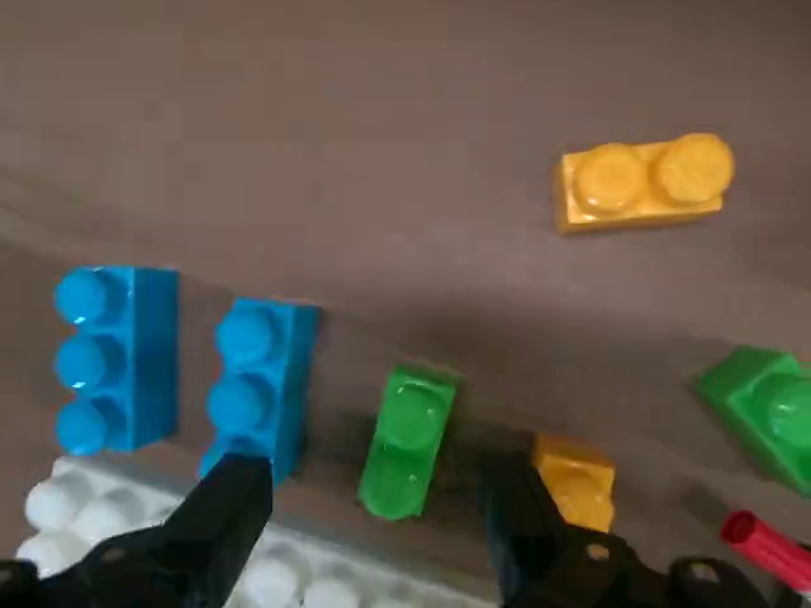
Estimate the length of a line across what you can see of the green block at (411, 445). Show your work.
Real size ≈ 3.0 cm
Edge pixels: (373, 434), (438, 453)
Size in the image = √((438 − 373)² + (453 − 434)²) = 68 px
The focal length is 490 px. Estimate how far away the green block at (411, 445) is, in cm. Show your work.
Distance from the camera = focal length × real size / size in the image = 490 × 3.0 / 68 = 21.6 cm
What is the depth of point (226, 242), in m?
0.277
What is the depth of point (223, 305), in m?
0.278
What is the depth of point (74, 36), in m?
0.287
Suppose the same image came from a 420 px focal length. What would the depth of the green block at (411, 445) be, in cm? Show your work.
Distance from the camera = focal length × real size / size in the image = 420 × 3.0 / 68 = 18.5 cm
